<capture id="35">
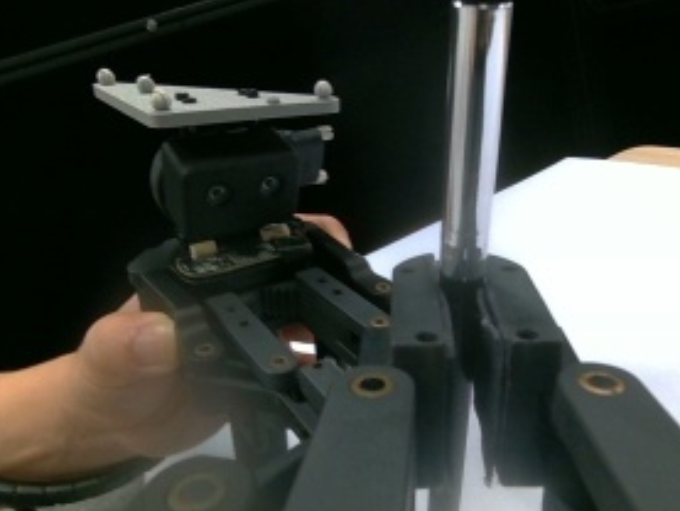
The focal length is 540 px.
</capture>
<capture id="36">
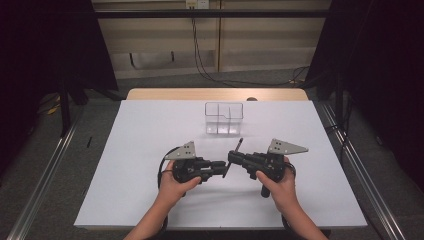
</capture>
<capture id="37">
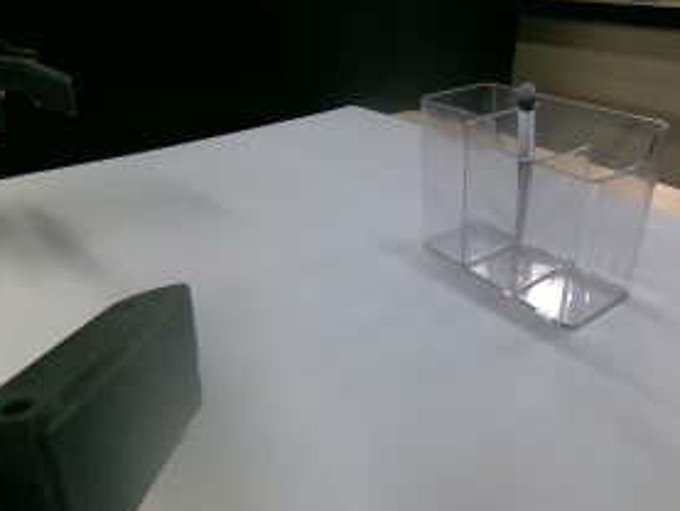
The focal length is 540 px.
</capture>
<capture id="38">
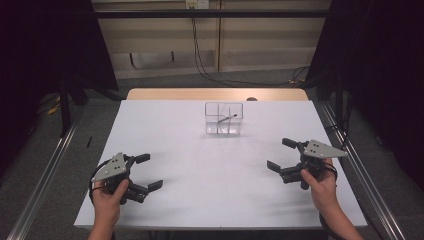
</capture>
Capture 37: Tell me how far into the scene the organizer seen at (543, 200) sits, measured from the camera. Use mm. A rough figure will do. 254 millimetres
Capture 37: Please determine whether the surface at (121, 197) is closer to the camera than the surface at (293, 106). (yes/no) yes
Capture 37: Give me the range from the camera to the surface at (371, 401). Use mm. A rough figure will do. 242 millimetres
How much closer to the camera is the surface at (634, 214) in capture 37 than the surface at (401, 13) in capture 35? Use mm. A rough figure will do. 737 millimetres
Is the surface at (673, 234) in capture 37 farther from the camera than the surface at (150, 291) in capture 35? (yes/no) yes
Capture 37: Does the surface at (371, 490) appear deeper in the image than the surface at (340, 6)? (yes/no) no
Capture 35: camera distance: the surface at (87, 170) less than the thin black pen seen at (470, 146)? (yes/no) no
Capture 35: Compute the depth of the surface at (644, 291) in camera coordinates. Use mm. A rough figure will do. 317 millimetres
